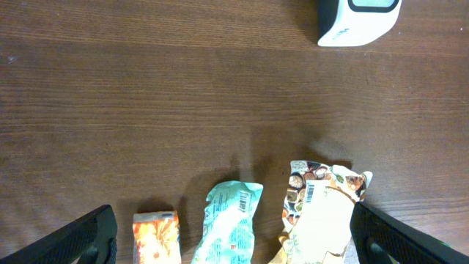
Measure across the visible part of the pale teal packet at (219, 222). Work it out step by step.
True size ≈ 6.1 cm
Edges: (203, 220), (251, 227)
Size in pixels = sqrt((251 - 203)^2 + (227 - 220)^2) = 49 px
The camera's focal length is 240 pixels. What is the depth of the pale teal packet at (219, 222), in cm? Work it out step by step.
Distance from the camera = focal length * true size / size in pixels = 240 * 6.1 / 49 = 29.9 cm
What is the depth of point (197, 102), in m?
0.309
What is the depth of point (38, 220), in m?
0.273
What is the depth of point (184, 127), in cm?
30.7
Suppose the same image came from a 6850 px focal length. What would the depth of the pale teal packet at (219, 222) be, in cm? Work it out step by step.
Distance from the camera = focal length * true size / size in pixels = 6850 * 6.1 / 49 = 852.8 cm
